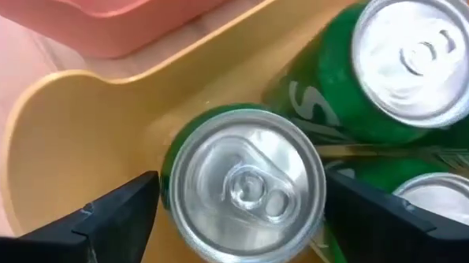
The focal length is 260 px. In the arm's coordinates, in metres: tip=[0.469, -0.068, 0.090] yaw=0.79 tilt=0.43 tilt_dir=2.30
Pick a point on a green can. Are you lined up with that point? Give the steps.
Green can: pixel (240, 185)
Going straight down, the gripper lands at: (244, 184)
Offset right in the image ≈ -0.005 m
Offset up in the image ≈ 0.002 m
Image right, in the arm's axes = (cos(yaw), sin(yaw)) = (cos(0.79), sin(0.79)) = (0.704, 0.710)
Image up, in the arm's axes = (-sin(yaw), cos(yaw)) = (-0.710, 0.704)
Move = offset right × image right + offset up × image up = -0.005 × (0.704, 0.710) + 0.002 × (-0.710, 0.704) = (-0.005, -0.002) m
Target = tip + move = (0.469, -0.068) + (-0.005, -0.002) = (0.464, -0.070) m
Distance to move = √((-0.005)² + (-0.002)²) = 0.005 m
Lined up (within 0.02 m)? 0.005 < 0.02, so yes
